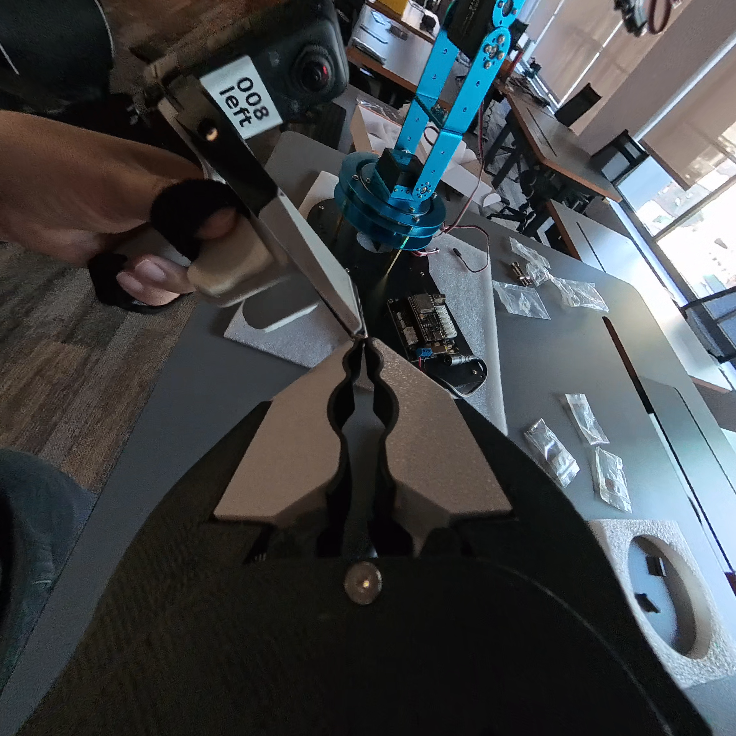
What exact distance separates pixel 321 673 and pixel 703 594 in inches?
17.30

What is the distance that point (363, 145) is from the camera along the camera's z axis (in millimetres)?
1148

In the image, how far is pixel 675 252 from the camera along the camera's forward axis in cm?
331.5

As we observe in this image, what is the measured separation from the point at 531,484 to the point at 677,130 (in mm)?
5451

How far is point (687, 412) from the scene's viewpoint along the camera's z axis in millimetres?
479

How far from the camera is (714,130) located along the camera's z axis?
123.00 inches

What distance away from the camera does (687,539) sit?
0.34m

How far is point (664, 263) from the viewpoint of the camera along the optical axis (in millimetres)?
3358

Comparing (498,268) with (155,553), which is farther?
(498,268)

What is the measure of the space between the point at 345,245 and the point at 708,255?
174.63 inches

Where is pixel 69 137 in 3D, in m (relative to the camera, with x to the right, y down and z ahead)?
(-0.131, -0.101, 0.135)

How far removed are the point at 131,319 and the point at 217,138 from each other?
4.840 ft

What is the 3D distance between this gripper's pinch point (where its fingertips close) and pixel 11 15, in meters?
1.62

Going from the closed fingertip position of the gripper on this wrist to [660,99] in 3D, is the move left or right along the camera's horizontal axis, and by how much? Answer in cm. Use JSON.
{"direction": "right", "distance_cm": 334.4}

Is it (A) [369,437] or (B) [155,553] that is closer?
(B) [155,553]

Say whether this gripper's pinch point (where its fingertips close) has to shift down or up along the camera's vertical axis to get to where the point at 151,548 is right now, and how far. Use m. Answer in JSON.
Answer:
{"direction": "down", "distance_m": 0.047}

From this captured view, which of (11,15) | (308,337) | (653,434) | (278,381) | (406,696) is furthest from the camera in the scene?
(11,15)

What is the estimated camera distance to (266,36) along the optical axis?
15.6cm

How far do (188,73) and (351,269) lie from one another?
0.20 metres

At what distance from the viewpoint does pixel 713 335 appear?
1926mm

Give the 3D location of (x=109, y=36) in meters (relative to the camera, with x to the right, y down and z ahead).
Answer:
(-0.944, -1.209, 1.125)

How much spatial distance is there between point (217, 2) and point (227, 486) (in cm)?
527.2

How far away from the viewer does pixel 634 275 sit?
184.0 cm

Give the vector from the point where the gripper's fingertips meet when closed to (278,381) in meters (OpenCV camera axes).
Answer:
(-0.073, 0.025, 0.101)

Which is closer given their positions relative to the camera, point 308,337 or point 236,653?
point 236,653

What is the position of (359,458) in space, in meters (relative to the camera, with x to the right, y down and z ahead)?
(-0.007, 0.072, 0.248)

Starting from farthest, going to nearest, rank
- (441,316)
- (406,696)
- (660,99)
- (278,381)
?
1. (660,99)
2. (441,316)
3. (278,381)
4. (406,696)
